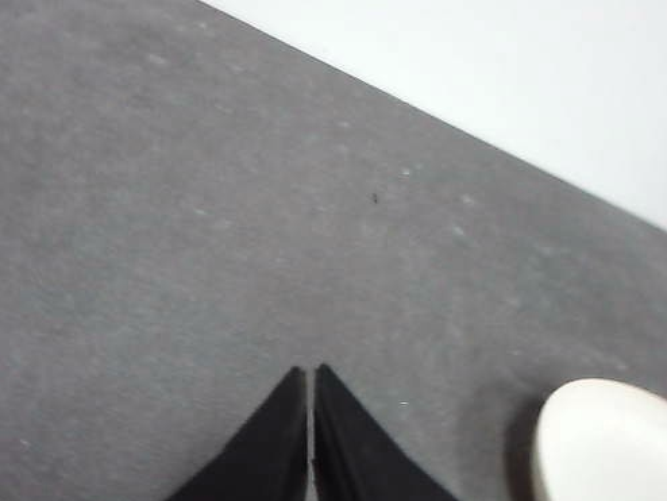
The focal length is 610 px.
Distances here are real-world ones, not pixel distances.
distance from point 570,436 to point 431,408: 0.083 meters
point 230,455 depth from viewpoint: 0.088 meters
point 570,436 depth value: 0.342 meters
point 547,497 distance from lens: 0.274 meters
point 230,455 to point 334,112 dist: 0.529 meters
point 465,469 z distance from camera: 0.298 meters
point 423,349 to point 547,497 dist: 0.106 meters
estimated depth of point 431,408: 0.321 meters
